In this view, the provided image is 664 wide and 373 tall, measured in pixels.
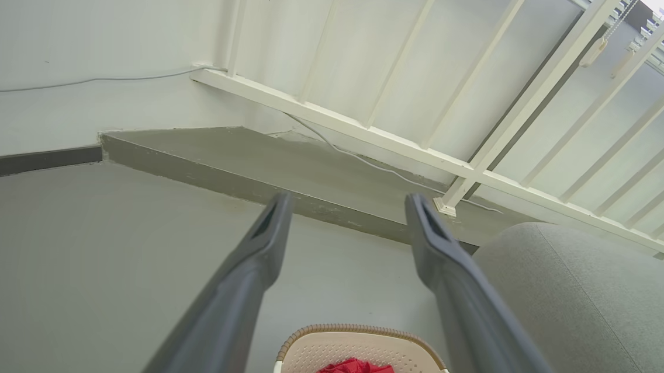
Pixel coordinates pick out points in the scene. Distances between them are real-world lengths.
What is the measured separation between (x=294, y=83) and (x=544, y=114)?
0.899 meters

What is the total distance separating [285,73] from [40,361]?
33.35 inches

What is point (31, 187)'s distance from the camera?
0.578 metres

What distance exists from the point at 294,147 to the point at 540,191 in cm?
87.9

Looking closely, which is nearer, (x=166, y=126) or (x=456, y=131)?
(x=166, y=126)

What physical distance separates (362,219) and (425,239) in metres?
0.756

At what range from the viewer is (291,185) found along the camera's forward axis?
0.786 m

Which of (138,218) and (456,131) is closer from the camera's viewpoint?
(138,218)

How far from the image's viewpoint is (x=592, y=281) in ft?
1.578

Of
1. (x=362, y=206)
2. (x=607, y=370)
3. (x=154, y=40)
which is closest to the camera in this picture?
(x=607, y=370)

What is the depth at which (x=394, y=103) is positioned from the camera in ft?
3.308

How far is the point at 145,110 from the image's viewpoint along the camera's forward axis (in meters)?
0.696

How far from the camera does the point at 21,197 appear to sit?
1.816 ft

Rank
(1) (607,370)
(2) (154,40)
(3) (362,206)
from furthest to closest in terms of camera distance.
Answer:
(3) (362,206)
(2) (154,40)
(1) (607,370)

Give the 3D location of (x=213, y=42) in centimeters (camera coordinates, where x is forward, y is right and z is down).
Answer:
(69.2, -29.0, -35.2)

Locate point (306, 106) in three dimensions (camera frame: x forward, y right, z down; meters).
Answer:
(0.769, -0.069, -0.217)

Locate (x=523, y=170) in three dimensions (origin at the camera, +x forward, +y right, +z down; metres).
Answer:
(1.088, 0.746, -0.062)

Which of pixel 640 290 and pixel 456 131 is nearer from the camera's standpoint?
pixel 640 290

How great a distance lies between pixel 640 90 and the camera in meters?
0.779

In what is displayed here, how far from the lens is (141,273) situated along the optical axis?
0.538 meters

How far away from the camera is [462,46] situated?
89.6 cm

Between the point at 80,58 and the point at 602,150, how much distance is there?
1.449 meters

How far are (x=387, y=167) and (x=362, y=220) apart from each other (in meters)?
0.340
